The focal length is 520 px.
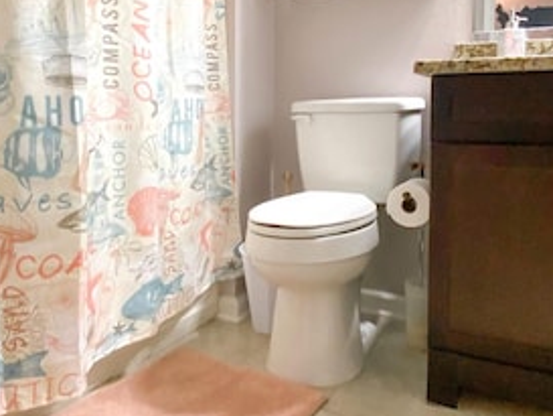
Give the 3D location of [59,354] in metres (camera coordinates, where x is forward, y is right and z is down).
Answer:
(1.17, -0.47, 0.30)

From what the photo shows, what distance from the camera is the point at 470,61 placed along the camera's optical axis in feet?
3.88

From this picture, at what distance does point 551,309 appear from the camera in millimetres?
1213

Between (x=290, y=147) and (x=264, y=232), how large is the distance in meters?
0.74

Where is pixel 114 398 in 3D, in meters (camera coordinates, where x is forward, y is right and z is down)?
(1.41, -0.42, 0.48)

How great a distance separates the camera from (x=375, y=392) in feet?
4.79

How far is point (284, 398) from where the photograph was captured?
1.42 m

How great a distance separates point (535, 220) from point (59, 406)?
1.22 metres

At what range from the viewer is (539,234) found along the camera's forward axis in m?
1.19

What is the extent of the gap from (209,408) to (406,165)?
908 millimetres

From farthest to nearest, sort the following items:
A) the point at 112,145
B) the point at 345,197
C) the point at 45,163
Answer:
the point at 345,197
the point at 112,145
the point at 45,163

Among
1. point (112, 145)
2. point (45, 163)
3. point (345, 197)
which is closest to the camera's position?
point (45, 163)

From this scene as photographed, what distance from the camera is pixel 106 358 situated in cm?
146

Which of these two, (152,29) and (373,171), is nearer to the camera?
(152,29)

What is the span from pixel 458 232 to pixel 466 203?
0.23ft

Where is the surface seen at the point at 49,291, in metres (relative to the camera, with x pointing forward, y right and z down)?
(1.13, -0.49, 0.17)

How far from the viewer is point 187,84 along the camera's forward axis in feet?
4.92

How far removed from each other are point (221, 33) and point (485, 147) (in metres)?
0.88

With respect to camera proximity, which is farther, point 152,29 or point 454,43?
point 454,43

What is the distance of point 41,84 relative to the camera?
1.05 m

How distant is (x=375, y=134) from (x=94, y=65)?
85 centimetres

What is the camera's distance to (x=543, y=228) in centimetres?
119

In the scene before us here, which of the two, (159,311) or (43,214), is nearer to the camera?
(43,214)
